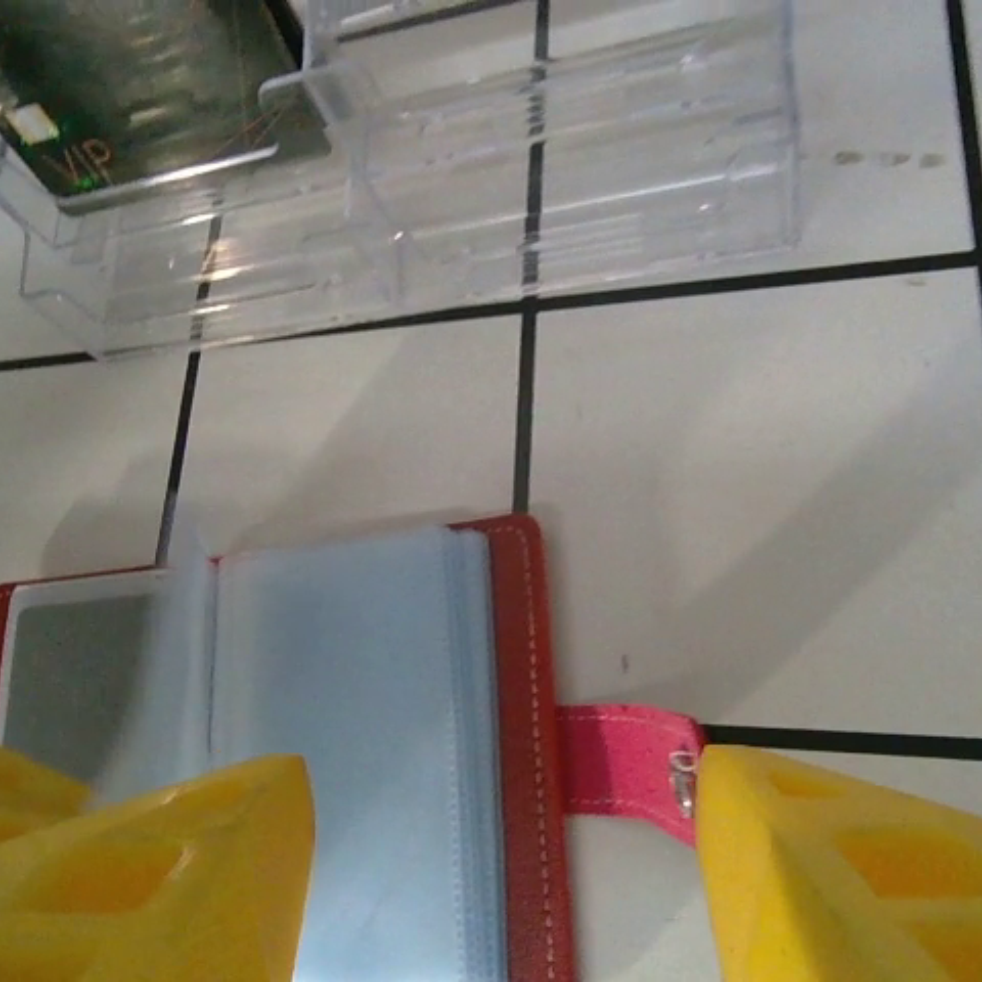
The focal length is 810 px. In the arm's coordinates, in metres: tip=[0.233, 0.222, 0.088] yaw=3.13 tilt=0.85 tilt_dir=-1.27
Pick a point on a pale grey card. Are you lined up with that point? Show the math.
Pale grey card: pixel (74, 670)
Where the gripper would land, going straight down: (621, 787)
Error right in the picture ≈ -0.137 m
Error up in the picture ≈ 0.029 m
Picture right, in the arm's axes = (cos(yaw), sin(yaw)) = (cos(3.13), sin(3.13)) = (-1.000, 0.012)
Picture up, in the arm's axes = (-sin(yaw), cos(yaw)) = (-0.012, -1.000)
Move = error right × picture right + error up × picture up = -0.137 × (-1.000, 0.012) + 0.029 × (-0.012, -1.000) = (0.137, -0.031) m
New position = tip + move = (0.233, 0.222) + (0.137, -0.031) = (0.370, 0.191) m
Length of the move = √(0.137² + (-0.031)²) = 0.140 m
Lined up (within 0.02 m)? 0.140 ≥ 0.02, so no
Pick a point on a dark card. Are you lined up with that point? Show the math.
Dark card: pixel (136, 84)
Where the gripper would land, going straight down: (621, 787)
Error right in the picture ≈ -0.095 m
Error up in the picture ≈ 0.160 m
Picture right, in the arm's axes = (cos(yaw), sin(yaw)) = (cos(3.13), sin(3.13)) = (-1.000, 0.012)
Picture up, in the arm's axes = (-sin(yaw), cos(yaw)) = (-0.012, -1.000)
Move = error right × picture right + error up × picture up = -0.095 × (-1.000, 0.012) + 0.160 × (-0.012, -1.000) = (0.093, -0.161) m
New position = tip + move = (0.233, 0.222) + (0.093, -0.161) = (0.326, 0.061) m
Length of the move = √(0.093² + (-0.161)²) = 0.186 m
Lined up (within 0.02 m)? 0.186 ≥ 0.02, so no
